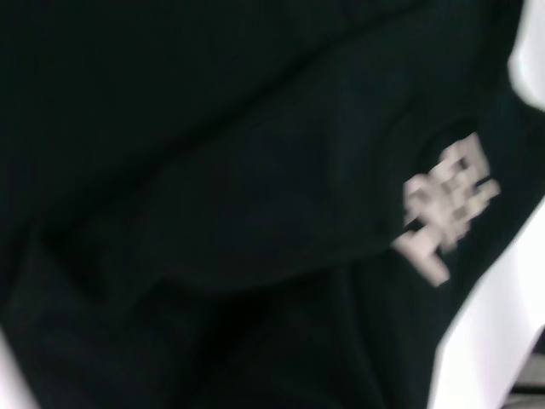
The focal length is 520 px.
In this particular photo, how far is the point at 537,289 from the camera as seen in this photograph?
0.477m
